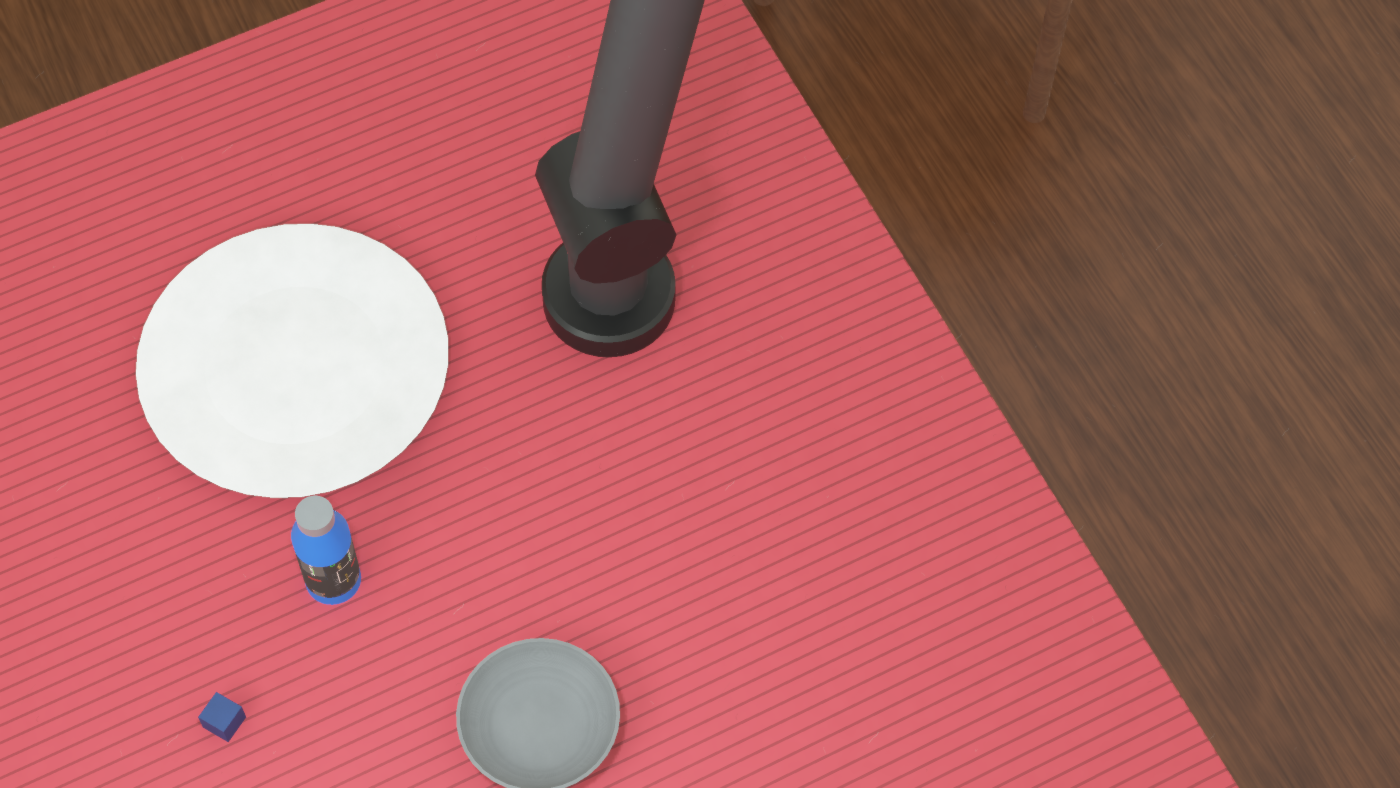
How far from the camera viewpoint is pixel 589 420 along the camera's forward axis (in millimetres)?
2194

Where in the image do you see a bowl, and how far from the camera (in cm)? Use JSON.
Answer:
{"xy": [538, 714], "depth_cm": 206.5}

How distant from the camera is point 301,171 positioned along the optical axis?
2.31 meters

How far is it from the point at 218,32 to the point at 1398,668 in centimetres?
163.4

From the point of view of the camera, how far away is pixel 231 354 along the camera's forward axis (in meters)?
2.21

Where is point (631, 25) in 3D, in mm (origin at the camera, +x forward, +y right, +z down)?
(1865, -50, -270)

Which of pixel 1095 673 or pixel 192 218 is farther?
pixel 192 218

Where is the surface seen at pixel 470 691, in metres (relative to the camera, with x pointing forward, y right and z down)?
(2.055, -0.185, 0.240)

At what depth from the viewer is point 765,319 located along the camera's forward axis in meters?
2.24

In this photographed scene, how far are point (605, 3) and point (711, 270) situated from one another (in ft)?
1.01

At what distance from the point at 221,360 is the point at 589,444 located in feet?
1.08

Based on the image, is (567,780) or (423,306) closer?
(567,780)

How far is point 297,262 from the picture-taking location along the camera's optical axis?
7.387ft

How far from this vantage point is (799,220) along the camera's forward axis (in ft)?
7.51

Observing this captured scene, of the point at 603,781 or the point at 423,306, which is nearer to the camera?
the point at 603,781

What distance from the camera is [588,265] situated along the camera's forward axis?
6.830 feet

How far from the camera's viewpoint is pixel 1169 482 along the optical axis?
295.0 cm

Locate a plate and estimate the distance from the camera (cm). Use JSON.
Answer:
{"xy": [292, 360], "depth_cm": 221.3}

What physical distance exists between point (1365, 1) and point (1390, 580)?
812 mm
